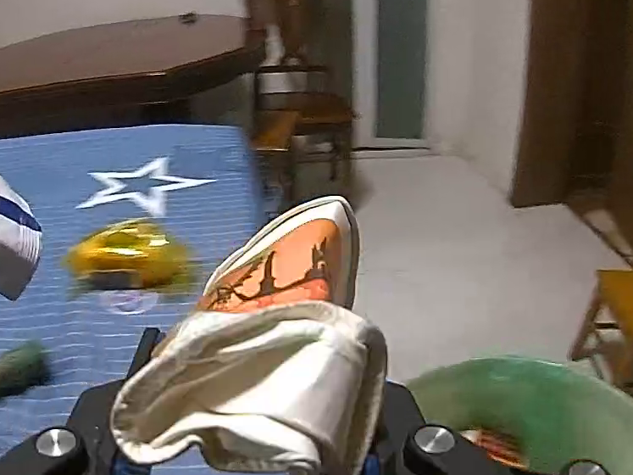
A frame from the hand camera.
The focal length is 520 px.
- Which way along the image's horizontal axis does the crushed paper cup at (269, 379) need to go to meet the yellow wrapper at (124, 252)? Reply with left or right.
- left
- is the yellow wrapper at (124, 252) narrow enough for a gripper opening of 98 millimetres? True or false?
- true
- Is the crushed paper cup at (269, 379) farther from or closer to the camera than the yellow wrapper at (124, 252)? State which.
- closer
